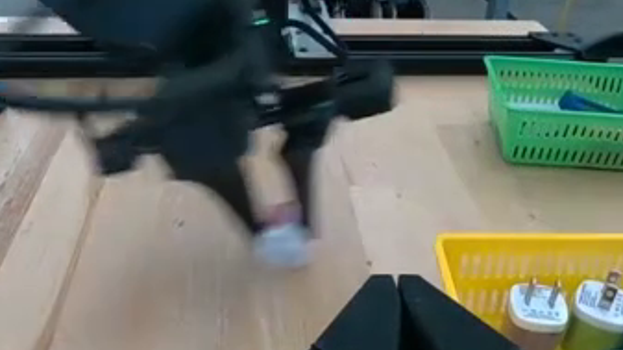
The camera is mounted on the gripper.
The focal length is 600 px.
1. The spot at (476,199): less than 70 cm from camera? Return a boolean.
True
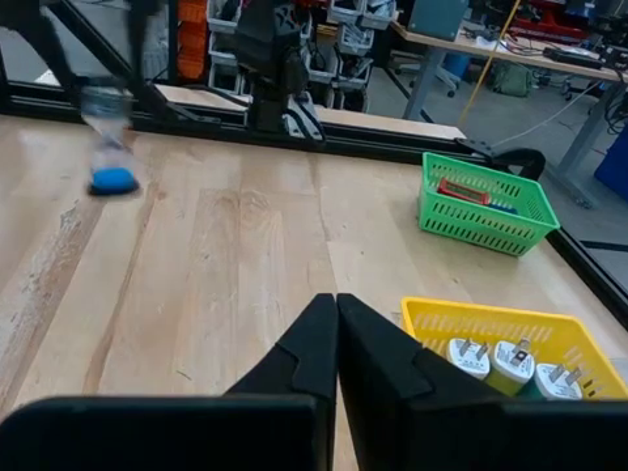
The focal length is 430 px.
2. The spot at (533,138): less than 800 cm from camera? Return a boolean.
True
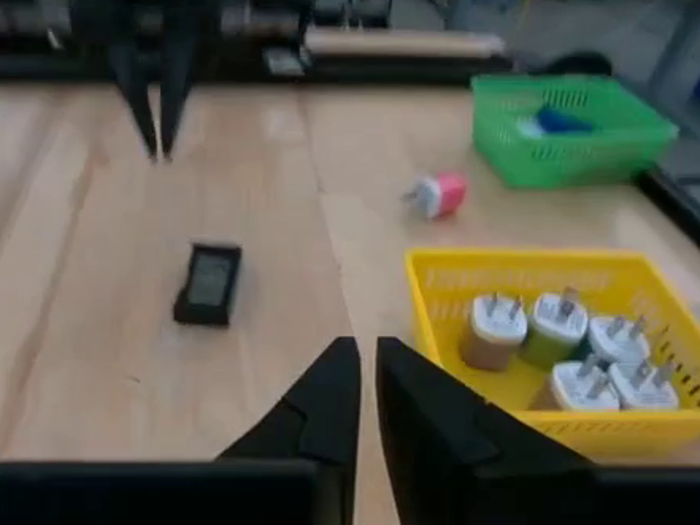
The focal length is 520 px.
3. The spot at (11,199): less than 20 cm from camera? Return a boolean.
False
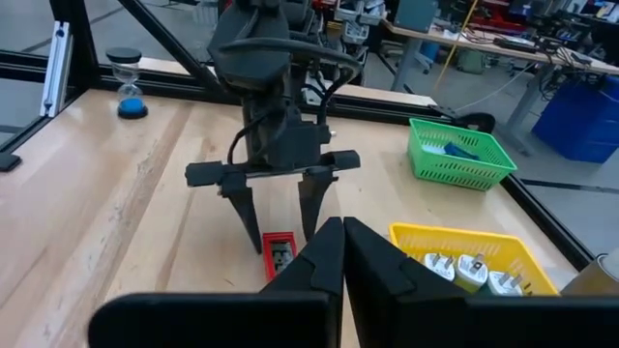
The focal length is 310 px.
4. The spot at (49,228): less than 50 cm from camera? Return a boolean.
True
